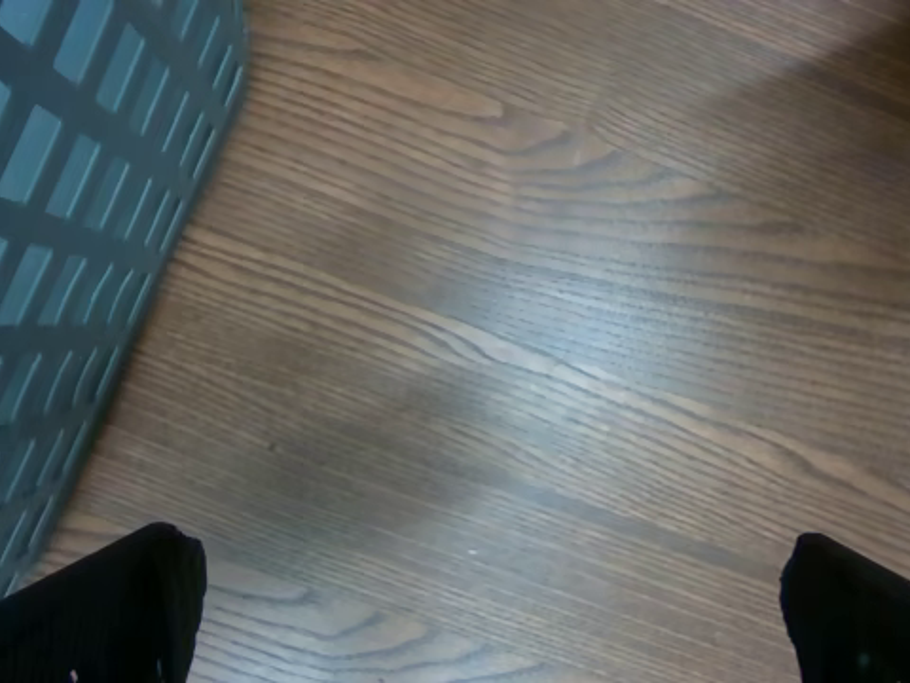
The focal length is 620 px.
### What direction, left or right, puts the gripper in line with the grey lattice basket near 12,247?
left

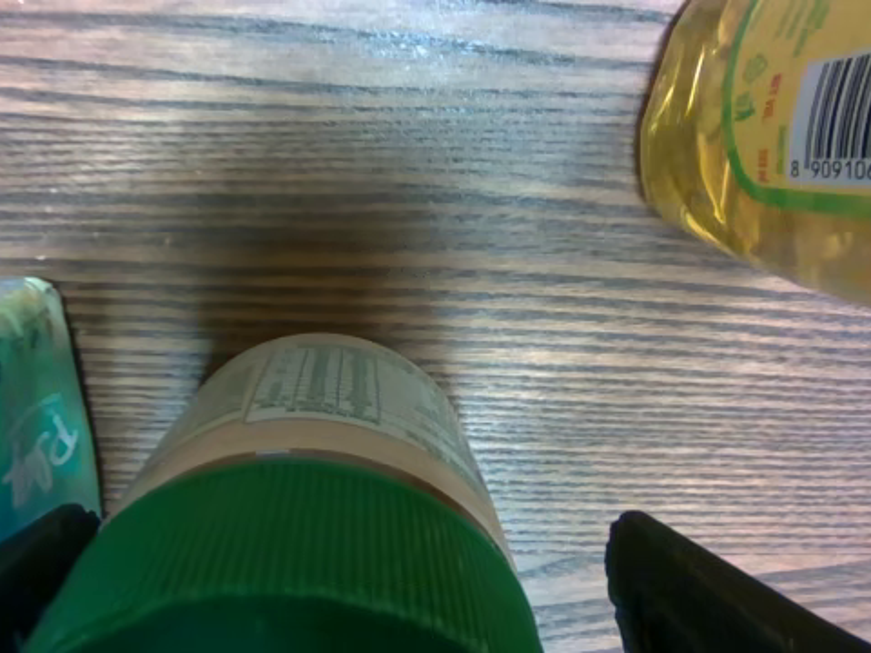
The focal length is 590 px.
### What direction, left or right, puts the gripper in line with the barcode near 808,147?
right

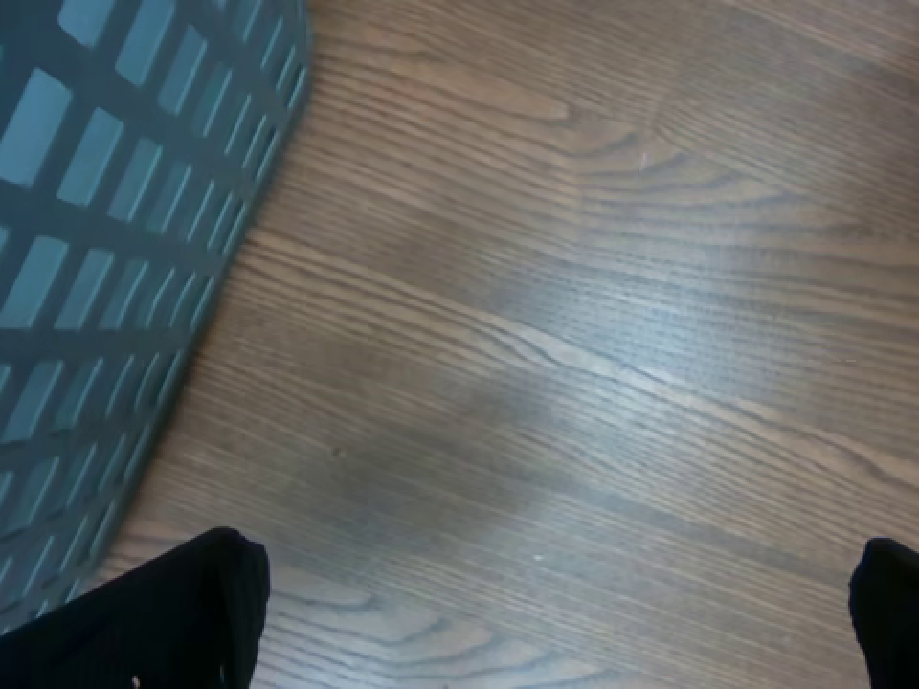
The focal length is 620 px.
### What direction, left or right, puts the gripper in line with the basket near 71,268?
left

